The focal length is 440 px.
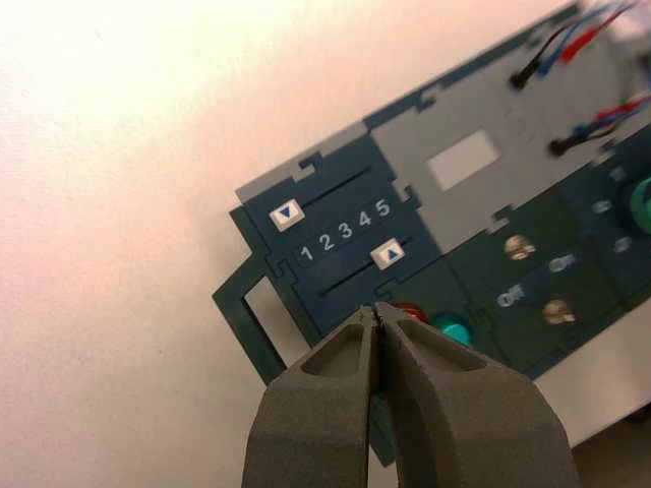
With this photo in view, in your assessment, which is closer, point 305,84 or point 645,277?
point 645,277

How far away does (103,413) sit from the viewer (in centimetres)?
36.2

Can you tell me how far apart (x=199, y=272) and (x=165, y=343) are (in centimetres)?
6.4

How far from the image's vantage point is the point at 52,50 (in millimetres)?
368

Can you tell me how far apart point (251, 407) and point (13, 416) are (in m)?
0.19

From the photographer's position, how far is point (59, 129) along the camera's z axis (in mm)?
366

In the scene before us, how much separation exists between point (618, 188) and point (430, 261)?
155 mm

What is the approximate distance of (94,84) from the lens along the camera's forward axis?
369mm

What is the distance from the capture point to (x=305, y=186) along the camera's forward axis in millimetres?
292

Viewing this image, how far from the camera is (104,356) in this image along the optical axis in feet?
1.19

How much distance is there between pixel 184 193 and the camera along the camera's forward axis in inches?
14.62

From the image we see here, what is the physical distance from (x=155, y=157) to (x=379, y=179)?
0.20 metres

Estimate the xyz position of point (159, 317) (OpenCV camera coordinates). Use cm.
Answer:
(-13.6, 6.1, 36.7)

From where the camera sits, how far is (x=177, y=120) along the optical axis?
37.3 centimetres

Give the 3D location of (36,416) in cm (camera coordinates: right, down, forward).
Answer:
(-23.0, 13.8, 35.8)

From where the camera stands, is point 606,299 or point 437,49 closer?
point 606,299
